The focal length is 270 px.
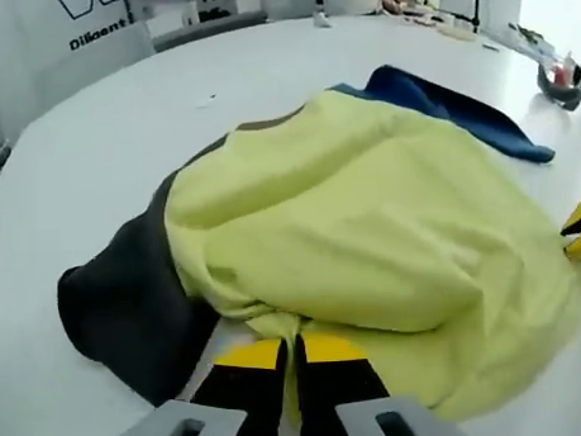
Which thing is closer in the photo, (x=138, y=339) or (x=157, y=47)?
(x=138, y=339)

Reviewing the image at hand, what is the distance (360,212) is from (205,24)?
2028mm

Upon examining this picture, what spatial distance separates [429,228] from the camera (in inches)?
6.31

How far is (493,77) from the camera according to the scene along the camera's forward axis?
45.8 cm

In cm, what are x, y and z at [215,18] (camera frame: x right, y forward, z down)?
(-54.7, 154.8, -149.8)

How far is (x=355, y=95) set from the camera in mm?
295

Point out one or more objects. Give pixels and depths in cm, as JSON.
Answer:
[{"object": "yellow garment", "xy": [377, 228], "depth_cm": 15.6}]

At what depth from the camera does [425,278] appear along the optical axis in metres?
0.130

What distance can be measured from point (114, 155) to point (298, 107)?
9.46 inches

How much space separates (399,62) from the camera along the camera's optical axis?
0.450 m

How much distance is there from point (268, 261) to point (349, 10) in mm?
1487

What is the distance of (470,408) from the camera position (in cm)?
9.1

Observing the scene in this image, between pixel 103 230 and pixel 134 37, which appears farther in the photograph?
pixel 134 37

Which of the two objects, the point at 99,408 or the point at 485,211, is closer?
the point at 99,408

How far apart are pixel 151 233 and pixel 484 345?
0.205 meters

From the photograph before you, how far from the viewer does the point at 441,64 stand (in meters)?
0.477

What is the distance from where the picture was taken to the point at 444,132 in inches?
9.37

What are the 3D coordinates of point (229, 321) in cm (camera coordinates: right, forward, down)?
(-3.5, 14.4, 6.0)
